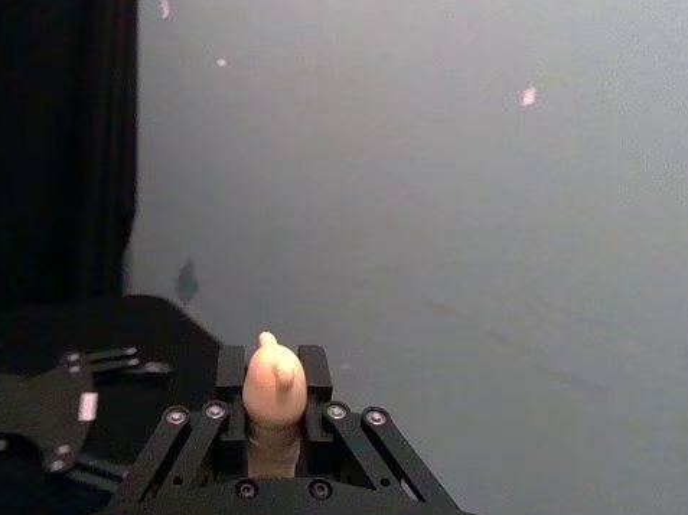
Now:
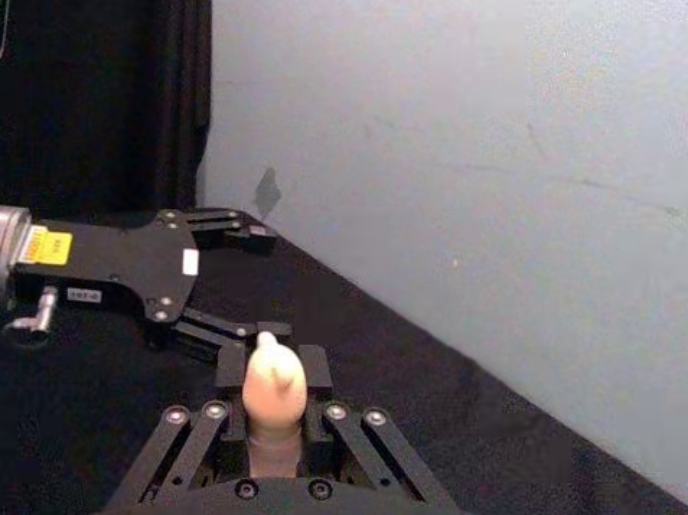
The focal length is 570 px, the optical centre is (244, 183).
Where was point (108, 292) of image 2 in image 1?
[12, 441]
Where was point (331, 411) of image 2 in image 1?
on the gripper
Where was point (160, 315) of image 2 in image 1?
[56, 464]
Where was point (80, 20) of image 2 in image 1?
[8, 117]
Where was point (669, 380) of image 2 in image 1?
[511, 483]
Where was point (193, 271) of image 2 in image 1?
[90, 416]
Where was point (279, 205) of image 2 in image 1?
[198, 296]
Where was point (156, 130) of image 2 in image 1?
[84, 218]
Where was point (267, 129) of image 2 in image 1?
[187, 223]
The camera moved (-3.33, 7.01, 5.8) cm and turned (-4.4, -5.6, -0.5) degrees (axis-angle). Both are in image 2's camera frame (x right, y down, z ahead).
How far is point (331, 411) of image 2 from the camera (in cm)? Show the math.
Same point in image 1: it moves with the camera, so can't triangulate
Depth ≈ 13.2 cm
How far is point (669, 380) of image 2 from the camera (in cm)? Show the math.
Same point in image 1: (511, 483)
Lens distortion: small
Corrected for the turn = (511, 483) rotated by (4.4, 5.6, 0.5) degrees = (568, 445)
Disparity in x = 568 − 669 = -101 px
Pixels from centre = 568 − 244 = 324 px
Depth = (focal length × move right − pixels from centre × move ahead) ÷ disparity = (570 × (-3.33) − 324 × 5.8) ÷ (-101) = (-1898.1 − 1879.2) ÷ (-101) = -3777.3 ÷ (-101) = 37.4 cm
